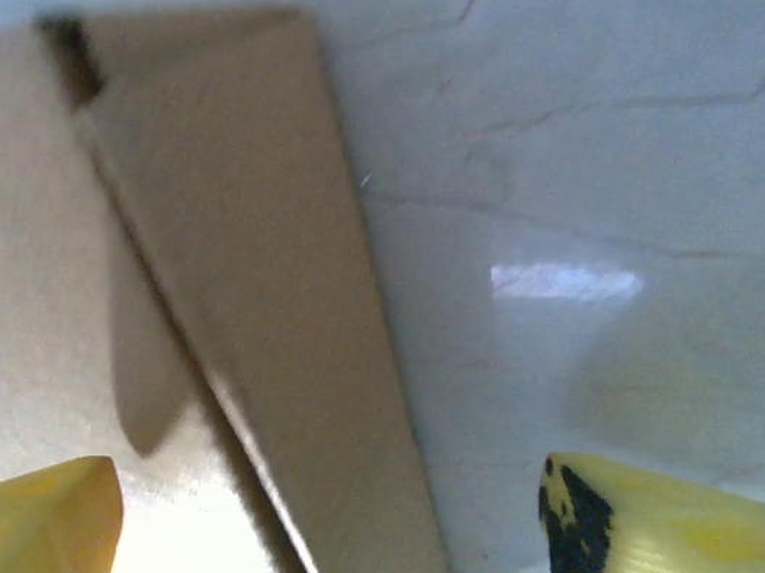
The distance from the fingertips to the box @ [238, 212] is 5 cm.
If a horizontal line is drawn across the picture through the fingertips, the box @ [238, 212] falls above it.
